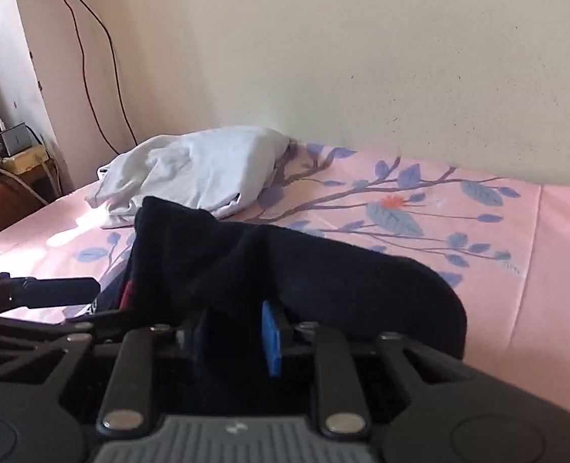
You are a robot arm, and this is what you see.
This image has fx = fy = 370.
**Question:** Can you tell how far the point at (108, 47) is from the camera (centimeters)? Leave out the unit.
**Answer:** 55.4

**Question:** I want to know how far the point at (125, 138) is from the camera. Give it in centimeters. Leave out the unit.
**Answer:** 62.9

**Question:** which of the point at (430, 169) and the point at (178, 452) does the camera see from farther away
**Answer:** point at (430, 169)

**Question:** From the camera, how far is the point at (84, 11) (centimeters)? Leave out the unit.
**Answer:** 50.7

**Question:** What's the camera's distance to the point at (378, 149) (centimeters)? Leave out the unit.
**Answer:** 41.1

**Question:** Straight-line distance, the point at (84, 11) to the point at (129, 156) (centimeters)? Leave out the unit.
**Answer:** 36.7

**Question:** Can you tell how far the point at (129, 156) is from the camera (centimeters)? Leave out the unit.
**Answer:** 40.1

